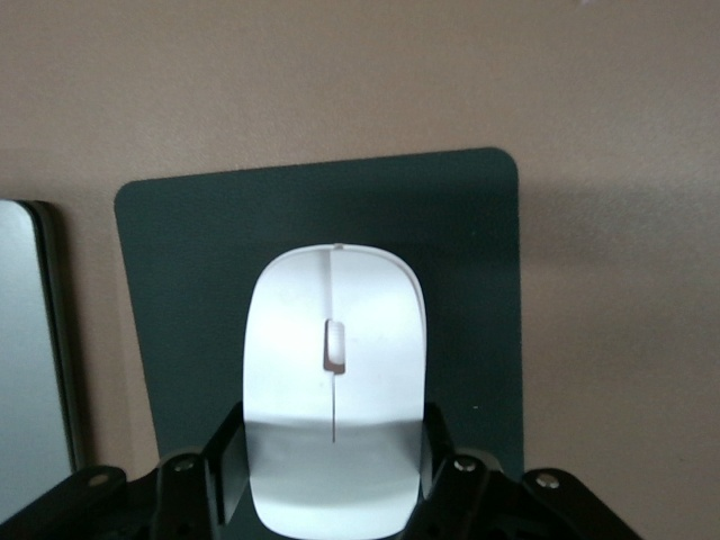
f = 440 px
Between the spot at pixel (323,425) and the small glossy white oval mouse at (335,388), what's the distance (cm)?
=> Best guess: 1.4 centimeters.
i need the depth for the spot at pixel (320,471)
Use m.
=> 0.148 meters or so.
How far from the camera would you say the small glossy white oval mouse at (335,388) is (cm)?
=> About 14.2 centimeters from the camera.
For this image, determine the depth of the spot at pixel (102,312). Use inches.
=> Close to 7.3 inches.
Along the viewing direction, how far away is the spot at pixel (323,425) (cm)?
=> About 14.5 centimeters.
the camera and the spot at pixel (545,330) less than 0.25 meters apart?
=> Yes
